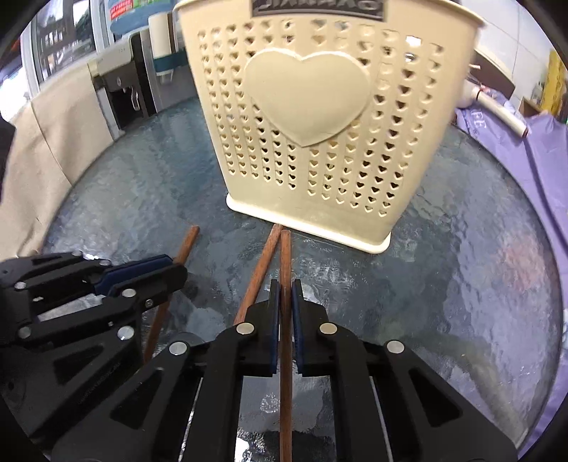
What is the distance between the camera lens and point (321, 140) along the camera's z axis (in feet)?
0.32

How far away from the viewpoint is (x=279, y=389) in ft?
0.32

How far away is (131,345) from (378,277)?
0.14 metres

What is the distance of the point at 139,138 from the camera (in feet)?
0.94

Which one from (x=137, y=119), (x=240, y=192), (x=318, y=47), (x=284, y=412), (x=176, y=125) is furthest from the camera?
(x=137, y=119)

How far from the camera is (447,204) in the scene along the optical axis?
0.587 feet

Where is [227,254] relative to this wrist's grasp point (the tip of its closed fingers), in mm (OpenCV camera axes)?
(-41, -19, 21)

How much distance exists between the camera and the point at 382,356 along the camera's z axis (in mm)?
63

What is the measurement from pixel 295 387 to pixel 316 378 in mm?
13

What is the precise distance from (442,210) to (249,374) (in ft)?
0.70

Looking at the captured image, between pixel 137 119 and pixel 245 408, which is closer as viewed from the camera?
pixel 245 408

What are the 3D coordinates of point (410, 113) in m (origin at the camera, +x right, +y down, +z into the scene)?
(0.052, -0.048, 0.069)

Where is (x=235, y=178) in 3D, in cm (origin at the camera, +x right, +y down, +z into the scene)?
(-3.5, -3.7, 15.1)

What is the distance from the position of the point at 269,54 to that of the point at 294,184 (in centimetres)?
8.0

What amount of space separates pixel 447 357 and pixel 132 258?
0.25 m

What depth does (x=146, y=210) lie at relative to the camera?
0.18 metres

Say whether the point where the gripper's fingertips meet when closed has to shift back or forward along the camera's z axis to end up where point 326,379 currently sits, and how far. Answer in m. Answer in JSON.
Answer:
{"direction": "back", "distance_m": 0.030}

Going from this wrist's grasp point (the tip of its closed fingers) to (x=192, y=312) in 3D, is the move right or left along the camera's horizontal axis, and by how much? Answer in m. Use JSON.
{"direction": "left", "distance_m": 0.060}

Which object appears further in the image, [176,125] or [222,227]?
[176,125]

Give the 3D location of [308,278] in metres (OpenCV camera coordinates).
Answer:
(0.016, 0.032, 0.138)

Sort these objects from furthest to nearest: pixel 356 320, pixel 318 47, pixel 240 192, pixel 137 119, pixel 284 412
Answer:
pixel 137 119 → pixel 240 192 → pixel 356 320 → pixel 284 412 → pixel 318 47

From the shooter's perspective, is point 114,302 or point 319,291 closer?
point 114,302

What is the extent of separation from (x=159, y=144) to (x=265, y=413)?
0.33 metres

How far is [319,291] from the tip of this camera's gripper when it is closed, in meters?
0.02

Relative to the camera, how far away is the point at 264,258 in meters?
0.15

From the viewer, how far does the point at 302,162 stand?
11.5cm

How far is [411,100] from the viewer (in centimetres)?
6.5
